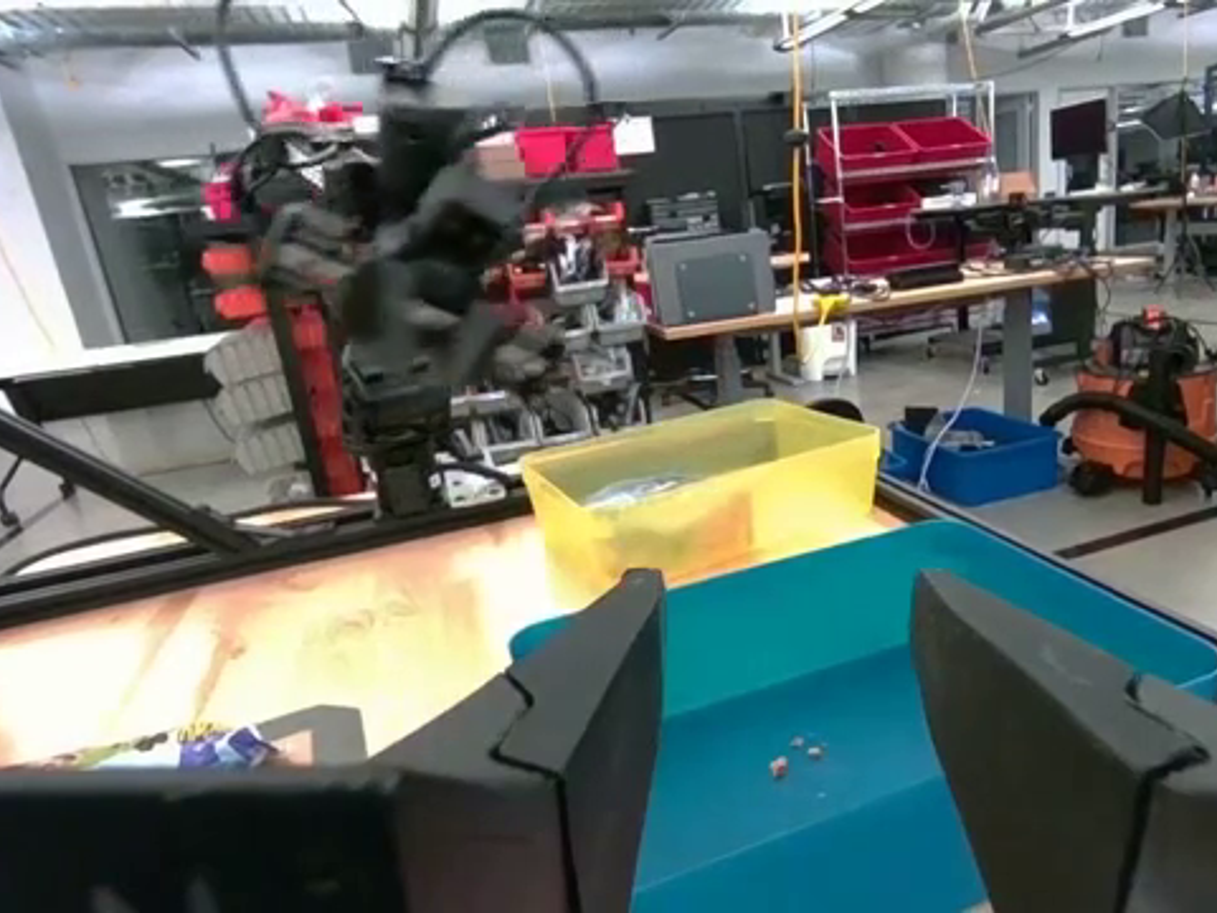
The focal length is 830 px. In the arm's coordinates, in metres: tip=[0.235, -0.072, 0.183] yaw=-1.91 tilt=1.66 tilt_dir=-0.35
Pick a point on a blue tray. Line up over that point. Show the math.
Blue tray: pixel (865, 721)
Where the gripper would land: below the picture
Error right in the picture ≈ 0.046 m
Error up in the picture ≈ 0.255 m
Picture right, in the arm's axes = (cos(yaw), sin(yaw)) = (cos(-1.91), sin(-1.91)) = (-0.333, -0.943)
Picture up, in the arm's axes = (-sin(yaw), cos(yaw)) = (0.943, -0.333)
Move = error right · picture right + error up · picture up = 0.046 · (-0.333, -0.943) + 0.255 · (0.943, -0.333) = (0.225, -0.128) m
Target = tip + move = (0.235, -0.072) + (0.225, -0.128) = (0.460, -0.200) m
Length of the move = √(0.225² + (-0.128)²) = 0.259 m
Lined up before the move (within 0.02 m)? 0.259 ≥ 0.02, so no
